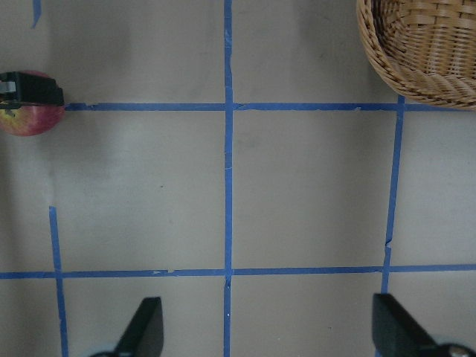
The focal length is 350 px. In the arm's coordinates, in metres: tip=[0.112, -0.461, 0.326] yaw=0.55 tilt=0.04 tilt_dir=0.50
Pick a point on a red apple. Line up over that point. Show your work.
Red apple: at (28, 120)
Going straight down, the gripper lands at: (238, 193)
Gap right in the picture: about -0.245 m
Gap up in the picture: about 0.103 m
Picture right, in the arm's axes = (cos(yaw), sin(yaw)) = (cos(0.55), sin(0.55)) = (0.853, 0.523)
Picture up, in the arm's axes = (-sin(yaw), cos(yaw)) = (-0.523, 0.853)
Move = gap right * picture right + gap up * picture up = -0.245 * (0.853, 0.523) + 0.103 * (-0.523, 0.853) = (-0.263, -0.040) m
Goal = tip + move = (0.112, -0.461) + (-0.263, -0.040) = (-0.151, -0.501) m
Length of the move = sqrt((-0.263)^2 + (-0.040)^2) = 0.266 m
Lined up before moving (within 0.02 m)? 0.266 >= 0.02, so no
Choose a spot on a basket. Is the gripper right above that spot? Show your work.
Basket: at (419, 42)
Going straight down, the gripper lands at: (238, 193)
Gap right in the picture: about 0.237 m
Gap up in the picture: about 0.196 m
Picture right, in the arm's axes = (cos(yaw), sin(yaw)) = (cos(0.55), sin(0.55)) = (0.853, 0.523)
Picture up, in the arm's axes = (-sin(yaw), cos(yaw)) = (-0.523, 0.853)
Move = gap right * picture right + gap up * picture up = 0.237 * (0.853, 0.523) + 0.196 * (-0.523, 0.853) = (0.100, 0.291) m
Goal = tip + move = (0.112, -0.461) + (0.100, 0.291) = (0.212, -0.170) m
Length of the move = sqrt(0.100^2 + 0.291^2) = 0.308 m
Lined up (within 0.02 m)? 0.308 >= 0.02, so no
